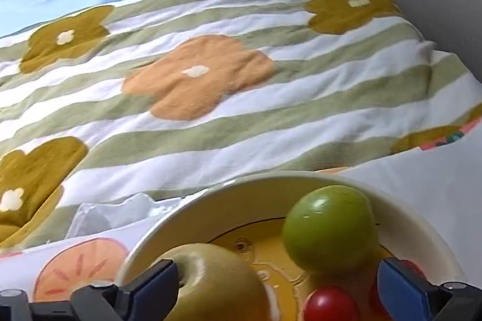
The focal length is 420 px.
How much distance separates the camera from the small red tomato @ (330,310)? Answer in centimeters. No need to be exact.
21 centimeters
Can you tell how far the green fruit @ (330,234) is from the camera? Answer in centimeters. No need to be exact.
22 centimeters
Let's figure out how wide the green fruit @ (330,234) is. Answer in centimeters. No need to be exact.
5 centimeters
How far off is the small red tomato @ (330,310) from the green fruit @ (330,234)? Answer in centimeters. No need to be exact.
4 centimeters
